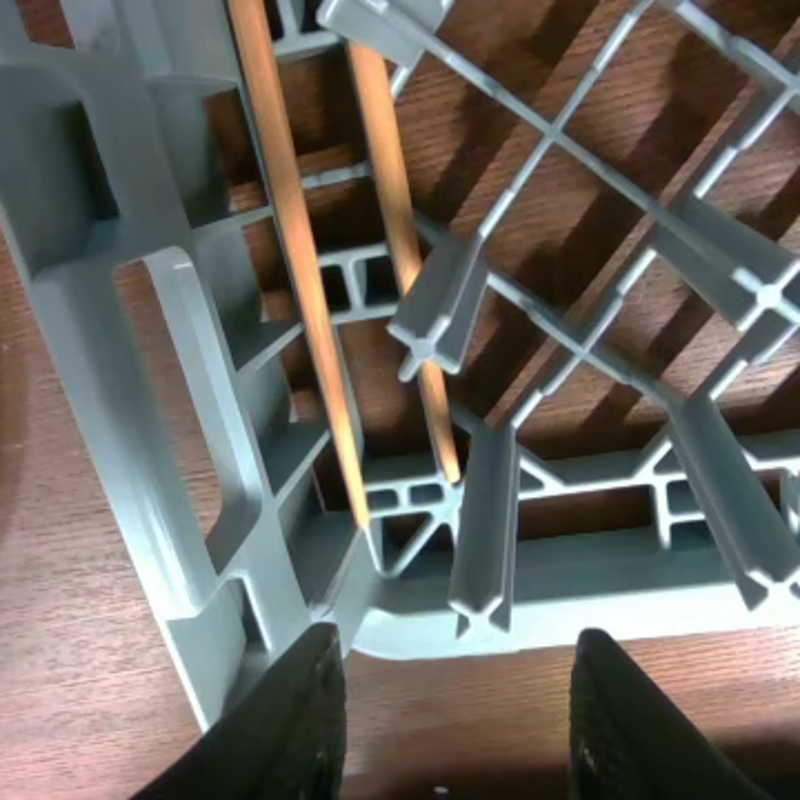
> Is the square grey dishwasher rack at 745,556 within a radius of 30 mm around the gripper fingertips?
no
